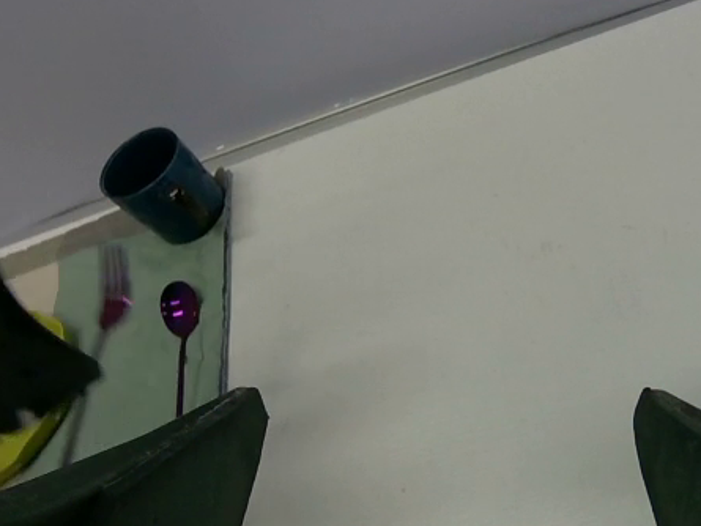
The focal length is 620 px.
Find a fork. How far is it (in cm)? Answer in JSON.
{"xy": [115, 288], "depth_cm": 63.4}
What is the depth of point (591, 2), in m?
0.626
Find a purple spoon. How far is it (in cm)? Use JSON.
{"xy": [178, 300], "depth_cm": 57.7}
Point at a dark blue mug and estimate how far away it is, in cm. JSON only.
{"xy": [155, 197], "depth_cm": 57.9}
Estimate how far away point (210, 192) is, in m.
0.625
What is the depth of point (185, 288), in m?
0.586
